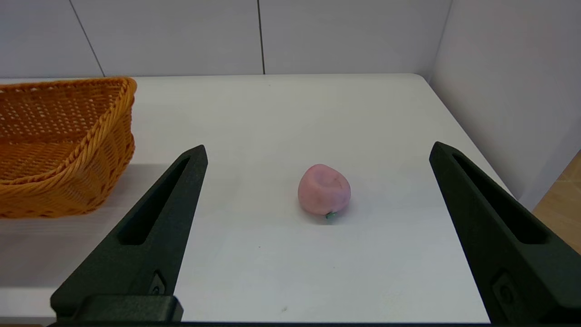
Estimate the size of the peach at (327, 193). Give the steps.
Real size ≈ 5.8 cm
Edge pixels: (300, 180), (347, 203)
Apparent size = √((347 − 300)² + (203 − 180)²) = 52 px
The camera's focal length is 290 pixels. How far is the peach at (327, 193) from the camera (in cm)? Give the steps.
Depth = focal length × real size ÷ apparent size = 290 × 5.8 ÷ 52 = 32.3 cm
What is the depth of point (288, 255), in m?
0.305
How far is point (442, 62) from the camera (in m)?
0.630
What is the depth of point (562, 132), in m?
0.334
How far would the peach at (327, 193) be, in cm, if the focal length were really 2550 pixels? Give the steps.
Depth = focal length × real size ÷ apparent size = 2550 × 5.8 ÷ 52 = 284.4 cm
